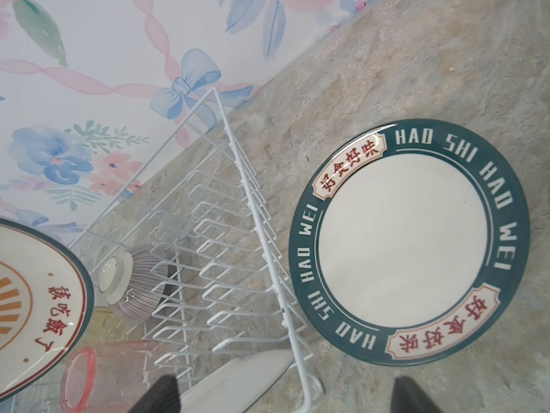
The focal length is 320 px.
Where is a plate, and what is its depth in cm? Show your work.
Pixel: (410, 227)
Edges: (409, 120), (409, 365)
Apparent span = 365 − 120 = 245 px
Actual span ≈ 19.3 cm
Depth = focal length × actual span ÷ apparent span = 320 × 19.3 ÷ 245 = 25.2 cm
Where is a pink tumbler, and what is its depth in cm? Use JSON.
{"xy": [112, 372], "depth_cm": 34.5}
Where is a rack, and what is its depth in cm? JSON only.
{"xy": [203, 321], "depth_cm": 41.9}
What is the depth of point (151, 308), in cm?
43.8
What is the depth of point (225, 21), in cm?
45.1
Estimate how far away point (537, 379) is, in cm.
21.0
